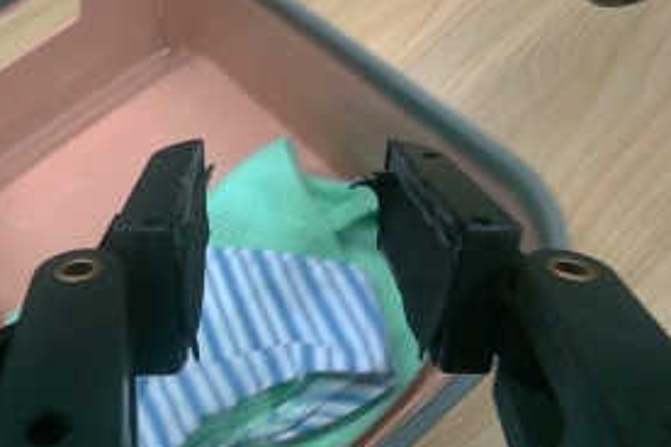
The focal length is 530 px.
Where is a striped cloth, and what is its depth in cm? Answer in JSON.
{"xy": [290, 319], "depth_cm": 21.7}
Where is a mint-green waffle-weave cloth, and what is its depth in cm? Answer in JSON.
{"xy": [285, 210], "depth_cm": 23.5}
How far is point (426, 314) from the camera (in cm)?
8.9
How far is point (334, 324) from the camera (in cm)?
21.2
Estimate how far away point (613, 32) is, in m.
0.291
